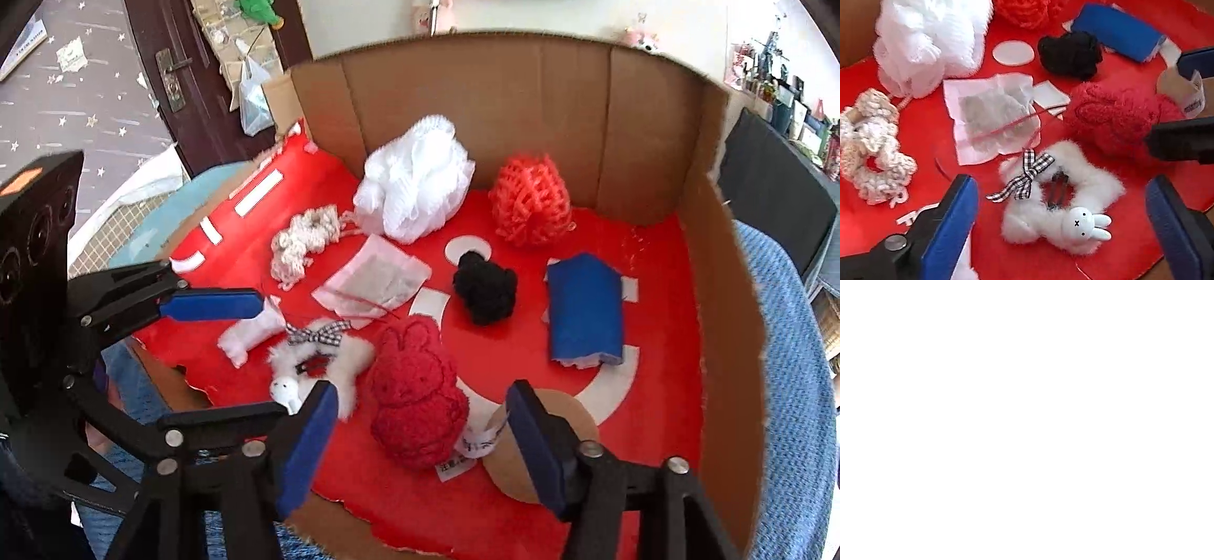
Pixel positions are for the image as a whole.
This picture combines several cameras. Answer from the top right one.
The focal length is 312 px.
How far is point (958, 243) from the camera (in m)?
0.091
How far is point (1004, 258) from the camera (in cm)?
13.4
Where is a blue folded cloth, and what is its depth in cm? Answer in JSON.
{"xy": [1124, 30], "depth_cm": 24.3}
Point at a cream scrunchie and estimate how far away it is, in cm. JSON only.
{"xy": [871, 146], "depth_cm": 14.1}
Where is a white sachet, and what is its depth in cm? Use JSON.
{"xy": [990, 117], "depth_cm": 17.9}
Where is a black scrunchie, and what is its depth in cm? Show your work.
Location: (1071, 53)
Endpoints: (1037, 47), (1101, 60)
Size in pixels = sqrt((1101 - 1037)^2 + (60 - 47)^2) = 65 px
Physical size ≈ 4.5 cm
Depth = focal length * physical size / size in pixels = 312 * 4.5 / 65 = 21.6 cm
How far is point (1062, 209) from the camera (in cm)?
13.8
